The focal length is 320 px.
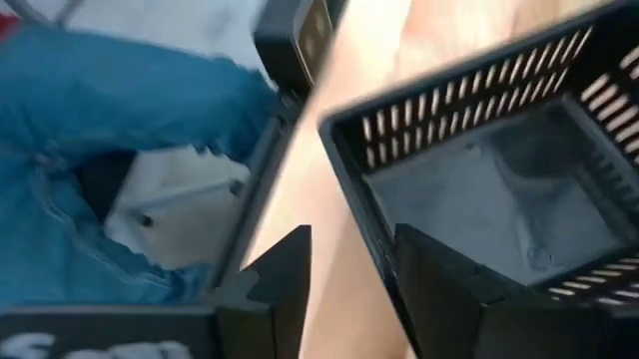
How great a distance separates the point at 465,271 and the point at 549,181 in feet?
0.451

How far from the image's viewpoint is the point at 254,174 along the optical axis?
0.649 feet

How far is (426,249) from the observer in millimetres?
83

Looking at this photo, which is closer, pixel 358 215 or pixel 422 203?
pixel 358 215

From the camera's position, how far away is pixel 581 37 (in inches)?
5.96

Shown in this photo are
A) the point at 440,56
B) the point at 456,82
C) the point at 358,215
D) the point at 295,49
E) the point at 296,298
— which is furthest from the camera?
the point at 440,56

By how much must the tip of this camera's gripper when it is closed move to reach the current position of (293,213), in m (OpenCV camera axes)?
(-0.027, 0.000, 0.079)

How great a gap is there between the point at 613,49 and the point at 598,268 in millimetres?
105

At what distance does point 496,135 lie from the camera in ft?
0.610

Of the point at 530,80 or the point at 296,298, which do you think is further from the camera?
the point at 530,80

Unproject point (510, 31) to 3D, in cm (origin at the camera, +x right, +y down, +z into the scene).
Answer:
(12.5, -10.0, 21.3)

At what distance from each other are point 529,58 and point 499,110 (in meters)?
0.032

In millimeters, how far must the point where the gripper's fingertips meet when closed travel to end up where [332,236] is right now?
71

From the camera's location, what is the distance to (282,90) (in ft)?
0.673

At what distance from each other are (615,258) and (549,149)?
62 millimetres

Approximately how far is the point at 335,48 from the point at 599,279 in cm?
19.8

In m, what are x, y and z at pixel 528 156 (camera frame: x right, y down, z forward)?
(0.115, -0.015, 0.179)

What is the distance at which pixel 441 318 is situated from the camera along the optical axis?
0.239 feet

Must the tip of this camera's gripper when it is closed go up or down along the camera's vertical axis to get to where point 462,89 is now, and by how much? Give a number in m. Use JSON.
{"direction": "up", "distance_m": 0.063}

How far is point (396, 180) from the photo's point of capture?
0.186m

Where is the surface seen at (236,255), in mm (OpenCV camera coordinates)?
(-48, 42, 184)

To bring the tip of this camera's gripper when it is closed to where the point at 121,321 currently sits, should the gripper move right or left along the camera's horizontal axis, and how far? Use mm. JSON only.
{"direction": "left", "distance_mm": 32}

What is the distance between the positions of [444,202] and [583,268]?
70 mm

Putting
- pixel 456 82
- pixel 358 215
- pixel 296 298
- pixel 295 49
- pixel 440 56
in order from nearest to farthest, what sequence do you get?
1. pixel 296 298
2. pixel 358 215
3. pixel 456 82
4. pixel 295 49
5. pixel 440 56

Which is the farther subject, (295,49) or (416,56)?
(416,56)

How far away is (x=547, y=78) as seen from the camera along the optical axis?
169 millimetres

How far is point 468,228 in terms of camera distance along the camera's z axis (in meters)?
0.170
